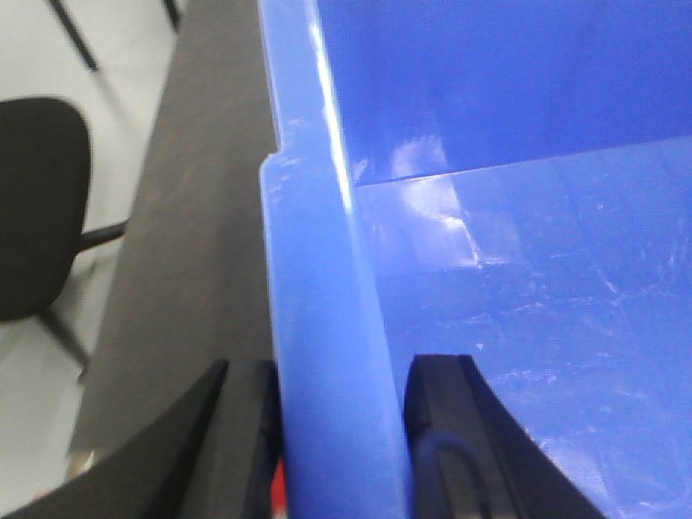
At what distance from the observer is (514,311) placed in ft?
0.931

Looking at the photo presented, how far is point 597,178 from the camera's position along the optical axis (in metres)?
0.318

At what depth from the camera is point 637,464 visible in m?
0.247

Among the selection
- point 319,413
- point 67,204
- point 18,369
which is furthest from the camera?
point 18,369

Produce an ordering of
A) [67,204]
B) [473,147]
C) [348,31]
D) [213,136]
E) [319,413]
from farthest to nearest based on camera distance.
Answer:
[67,204] → [213,136] → [473,147] → [348,31] → [319,413]

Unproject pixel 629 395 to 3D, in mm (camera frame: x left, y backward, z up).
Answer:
(-145, -262, -78)

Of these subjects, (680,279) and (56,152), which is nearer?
(680,279)

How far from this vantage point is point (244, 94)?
62.4 cm

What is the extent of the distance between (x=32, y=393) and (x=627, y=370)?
1319mm

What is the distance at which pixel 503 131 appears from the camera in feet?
0.975

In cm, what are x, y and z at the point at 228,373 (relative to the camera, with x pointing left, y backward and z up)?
(1.8, -9.6, -2.5)

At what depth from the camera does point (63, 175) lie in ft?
3.150

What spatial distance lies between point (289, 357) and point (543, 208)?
0.838 feet

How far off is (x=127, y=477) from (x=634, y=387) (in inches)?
10.46

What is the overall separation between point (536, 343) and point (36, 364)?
131.3 centimetres

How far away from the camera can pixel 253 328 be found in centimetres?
42.3

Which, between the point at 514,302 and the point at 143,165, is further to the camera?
the point at 143,165

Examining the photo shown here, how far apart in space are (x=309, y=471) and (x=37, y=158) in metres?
1.052

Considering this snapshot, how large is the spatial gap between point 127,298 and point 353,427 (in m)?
0.453

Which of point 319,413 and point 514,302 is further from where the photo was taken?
point 514,302

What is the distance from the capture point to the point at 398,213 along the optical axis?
1.048ft

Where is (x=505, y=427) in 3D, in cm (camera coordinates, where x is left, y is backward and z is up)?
(-2.6, -8.1, -2.9)

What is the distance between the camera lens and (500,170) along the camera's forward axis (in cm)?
32.4
